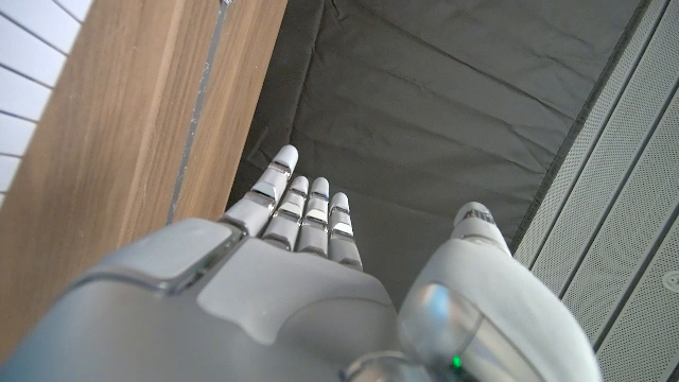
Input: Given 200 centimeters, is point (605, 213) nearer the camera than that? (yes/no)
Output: Yes
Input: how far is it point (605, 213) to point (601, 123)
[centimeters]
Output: Close to 45.7 centimeters.
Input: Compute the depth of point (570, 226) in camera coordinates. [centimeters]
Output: The depth is 123.9 centimeters.
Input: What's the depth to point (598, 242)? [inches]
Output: Approximately 43.8 inches.
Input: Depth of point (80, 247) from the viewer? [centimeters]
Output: That's 20.2 centimeters.
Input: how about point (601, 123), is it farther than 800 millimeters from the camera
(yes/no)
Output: Yes
